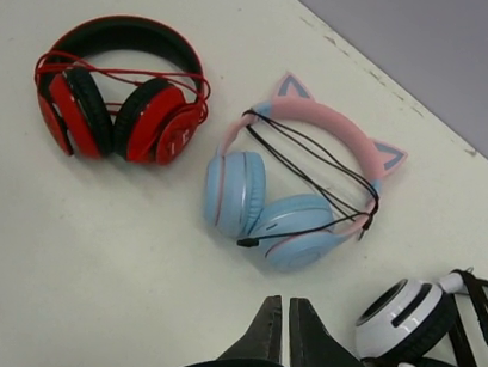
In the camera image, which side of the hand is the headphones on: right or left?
Left.
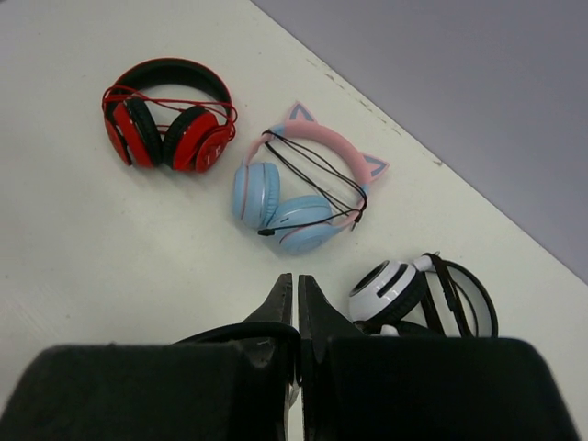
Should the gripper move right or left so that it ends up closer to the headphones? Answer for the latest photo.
Left.
